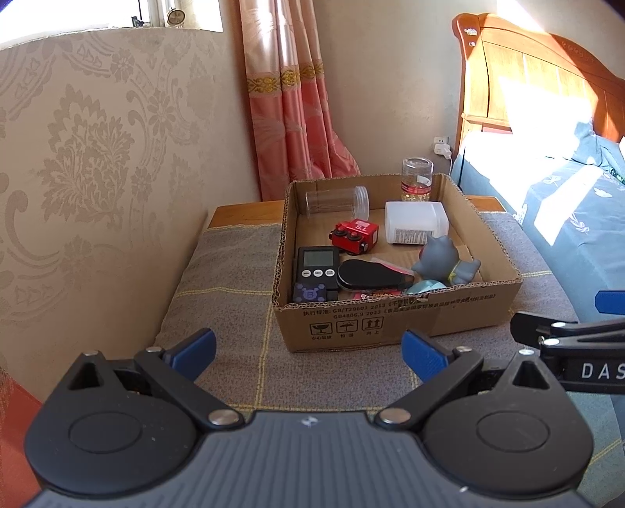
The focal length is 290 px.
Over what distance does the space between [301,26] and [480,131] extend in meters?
0.927

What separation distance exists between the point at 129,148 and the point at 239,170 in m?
0.480

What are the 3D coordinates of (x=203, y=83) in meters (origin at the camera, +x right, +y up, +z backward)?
(-0.213, 0.362, -0.482)

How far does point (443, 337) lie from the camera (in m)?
0.290

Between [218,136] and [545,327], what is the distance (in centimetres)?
65.9

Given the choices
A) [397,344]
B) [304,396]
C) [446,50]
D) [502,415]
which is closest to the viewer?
[502,415]

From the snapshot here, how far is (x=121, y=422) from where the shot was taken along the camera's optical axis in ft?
0.161

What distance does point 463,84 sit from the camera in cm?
101.4

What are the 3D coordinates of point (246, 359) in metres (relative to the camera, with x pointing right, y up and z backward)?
(-0.066, -0.102, -0.290)

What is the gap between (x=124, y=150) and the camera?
27.1 centimetres

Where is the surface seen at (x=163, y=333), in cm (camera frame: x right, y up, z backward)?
(-18.0, -8.7, -32.1)

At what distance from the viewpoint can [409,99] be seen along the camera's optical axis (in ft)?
4.011

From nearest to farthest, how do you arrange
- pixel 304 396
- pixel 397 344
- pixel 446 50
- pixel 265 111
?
pixel 304 396 → pixel 397 344 → pixel 265 111 → pixel 446 50

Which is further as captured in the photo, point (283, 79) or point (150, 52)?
point (283, 79)

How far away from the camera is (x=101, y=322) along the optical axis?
9.21 inches

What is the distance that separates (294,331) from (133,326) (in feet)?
0.624

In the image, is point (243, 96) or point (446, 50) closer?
point (243, 96)

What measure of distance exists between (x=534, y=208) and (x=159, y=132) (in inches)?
39.58

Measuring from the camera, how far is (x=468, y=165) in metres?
1.151

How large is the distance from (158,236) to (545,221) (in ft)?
3.202

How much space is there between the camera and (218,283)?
0.372 metres

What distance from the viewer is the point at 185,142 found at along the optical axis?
0.431 meters
